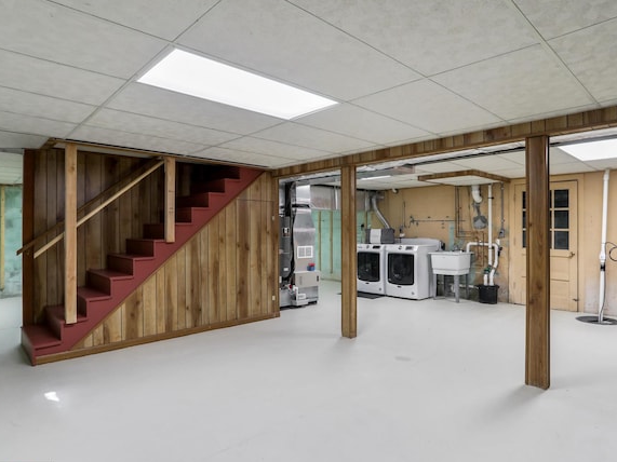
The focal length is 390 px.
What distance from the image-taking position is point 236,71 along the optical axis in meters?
2.20

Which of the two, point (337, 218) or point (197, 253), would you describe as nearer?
point (197, 253)

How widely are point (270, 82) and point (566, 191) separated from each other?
18.0ft

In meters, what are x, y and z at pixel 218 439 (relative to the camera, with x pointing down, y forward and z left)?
(1.25, 2.33, 0.54)

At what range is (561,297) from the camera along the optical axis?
234 inches

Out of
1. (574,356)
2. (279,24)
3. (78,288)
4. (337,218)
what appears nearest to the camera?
(279,24)

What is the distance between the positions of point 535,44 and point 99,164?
468cm

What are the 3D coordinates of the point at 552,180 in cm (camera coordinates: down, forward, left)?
(-78, 601, -382)

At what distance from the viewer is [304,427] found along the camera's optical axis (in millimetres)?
2453

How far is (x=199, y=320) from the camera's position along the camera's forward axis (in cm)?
488

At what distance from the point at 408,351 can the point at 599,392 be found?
5.21 ft

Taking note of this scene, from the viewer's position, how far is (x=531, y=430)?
94.7 inches

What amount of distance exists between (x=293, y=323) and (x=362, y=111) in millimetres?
3322

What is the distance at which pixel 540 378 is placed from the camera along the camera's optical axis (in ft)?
9.95

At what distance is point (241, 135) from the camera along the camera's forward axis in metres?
3.49

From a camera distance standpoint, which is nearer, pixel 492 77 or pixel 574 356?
pixel 492 77

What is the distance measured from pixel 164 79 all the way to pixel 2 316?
5294mm

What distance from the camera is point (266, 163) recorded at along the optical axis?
16.2 feet

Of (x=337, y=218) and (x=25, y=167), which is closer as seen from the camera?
(x=25, y=167)

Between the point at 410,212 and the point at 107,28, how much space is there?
704cm

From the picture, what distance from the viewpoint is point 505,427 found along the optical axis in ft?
7.97

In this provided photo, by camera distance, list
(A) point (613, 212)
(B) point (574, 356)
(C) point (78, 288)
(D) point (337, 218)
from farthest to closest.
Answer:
(D) point (337, 218) → (A) point (613, 212) → (C) point (78, 288) → (B) point (574, 356)

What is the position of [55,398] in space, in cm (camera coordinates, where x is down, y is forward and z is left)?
(124, 291, 187)
